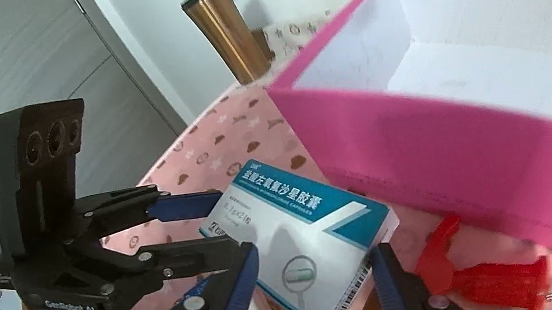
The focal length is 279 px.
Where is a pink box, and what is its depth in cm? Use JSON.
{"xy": [482, 185], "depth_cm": 12.6}
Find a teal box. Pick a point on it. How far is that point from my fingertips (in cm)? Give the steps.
Where the fingertips would meet: at (315, 256), depth ≈ 12.9 cm
Teal box: at (305, 239), depth ≈ 13.0 cm
Ahead = object depth - fingertip depth = 13.0 - 12.9 = 0.1 cm
Right of the fingertips ≈ -0.5 cm
Down from the fingertips ≈ -0.8 cm
Distance = sqrt(ahead^2 + right^2 + down^2) = sqrt(0.1^2 + (-0.5)^2 + (-0.8)^2) = 0.9 cm
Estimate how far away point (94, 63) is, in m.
0.918
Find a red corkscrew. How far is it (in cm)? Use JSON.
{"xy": [487, 276], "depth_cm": 12.5}
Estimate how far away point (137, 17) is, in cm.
83.2
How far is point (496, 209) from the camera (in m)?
0.134
